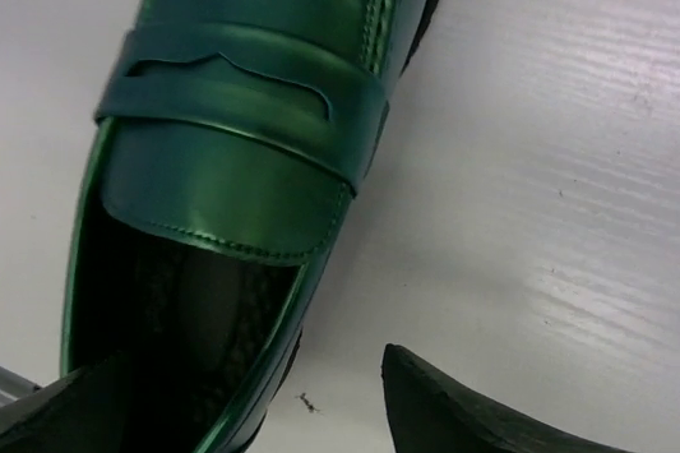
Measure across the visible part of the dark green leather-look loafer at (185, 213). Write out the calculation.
True span ≈ 8.2 cm
Opposite edges: (86, 173), (322, 269)
Span in the image = √((322 - 86)² + (269 - 173)²) = 255 px
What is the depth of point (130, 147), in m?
0.148
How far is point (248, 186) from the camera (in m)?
0.131
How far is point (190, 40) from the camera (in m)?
0.136
